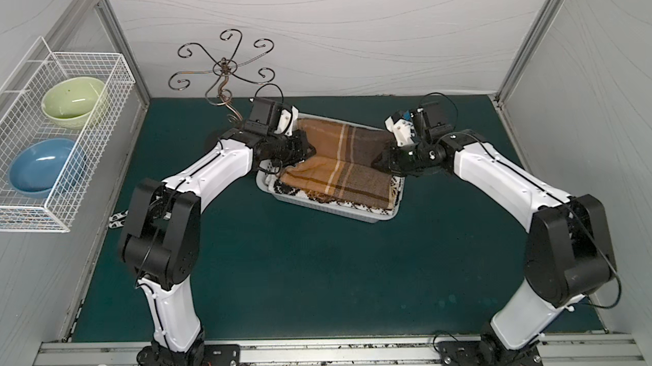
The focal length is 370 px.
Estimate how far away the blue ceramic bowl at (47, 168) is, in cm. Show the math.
Real size ≈ 13.5 cm
Edges: (9, 168), (85, 168)
Apparent size = 85 − 9 = 76 px
Distance from the camera = focal length × real size / apparent size = 370 × 13.5 / 76 = 65.7 cm
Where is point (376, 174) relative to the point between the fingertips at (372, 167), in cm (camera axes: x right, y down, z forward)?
0.1, 1.2, -4.4
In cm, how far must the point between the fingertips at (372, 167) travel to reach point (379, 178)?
6.0
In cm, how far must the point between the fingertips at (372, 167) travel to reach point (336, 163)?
9.3
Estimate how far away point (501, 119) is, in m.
1.200
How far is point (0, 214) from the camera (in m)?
0.561
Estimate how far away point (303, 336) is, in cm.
78.9
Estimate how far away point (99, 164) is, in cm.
68.7
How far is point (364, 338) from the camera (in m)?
0.788
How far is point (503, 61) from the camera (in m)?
1.170
